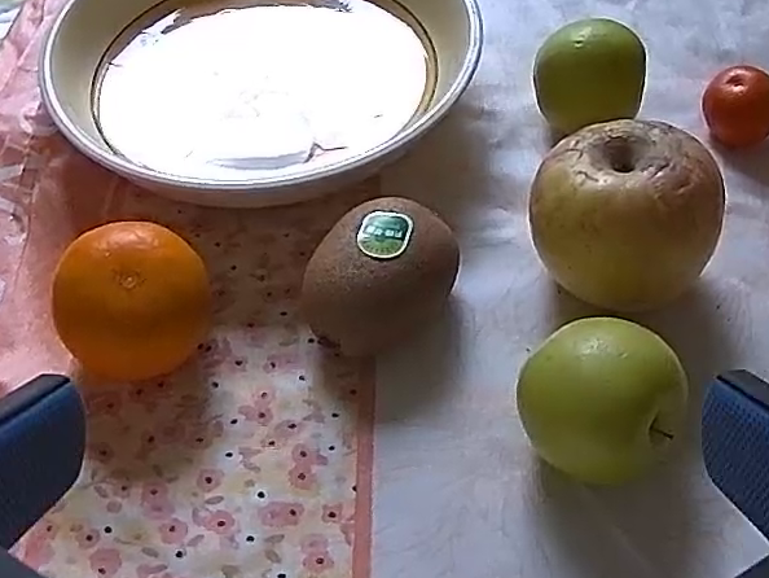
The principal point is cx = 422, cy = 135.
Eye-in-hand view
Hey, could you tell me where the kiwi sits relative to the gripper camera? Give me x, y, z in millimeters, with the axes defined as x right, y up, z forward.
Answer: -4, -39, 336
